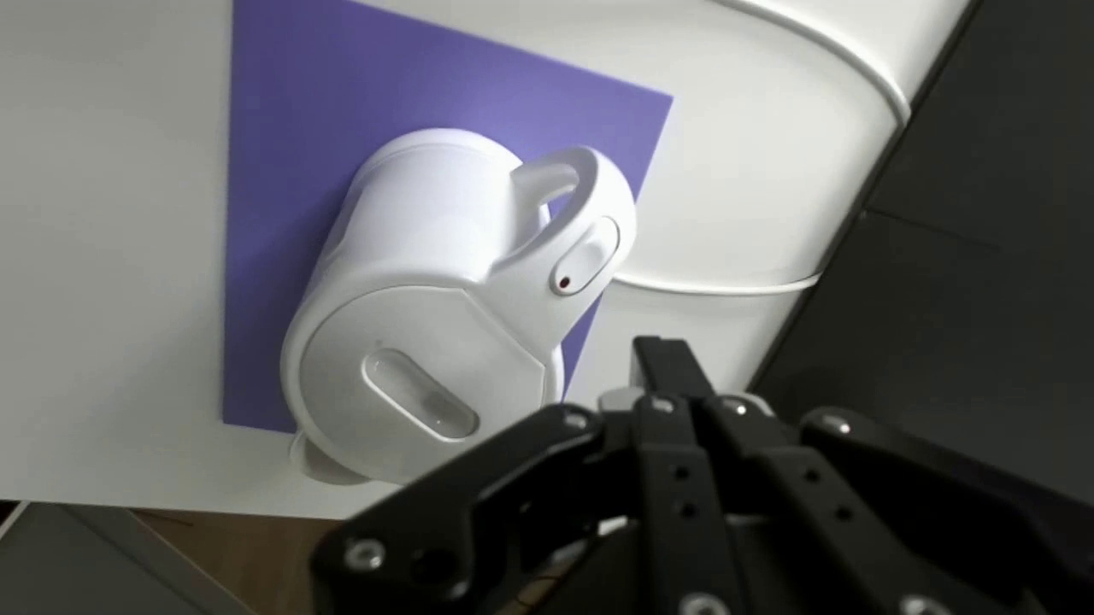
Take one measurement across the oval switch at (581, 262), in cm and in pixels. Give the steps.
Real size ≈ 3.8 cm
Endpoints: (555, 292), (615, 226)
Size in pixels = √((615 - 555)² + (292 - 226)²) = 89 px
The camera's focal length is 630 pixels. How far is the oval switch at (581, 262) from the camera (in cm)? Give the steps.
Distance from the camera = focal length × real size / size in pixels = 630 × 3.8 / 89 = 26.9 cm
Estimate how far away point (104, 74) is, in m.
0.363
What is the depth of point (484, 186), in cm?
32.8
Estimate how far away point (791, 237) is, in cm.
44.9
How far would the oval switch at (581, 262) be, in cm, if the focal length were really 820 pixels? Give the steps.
Distance from the camera = focal length × real size / size in pixels = 820 × 3.8 / 89 = 35.0 cm
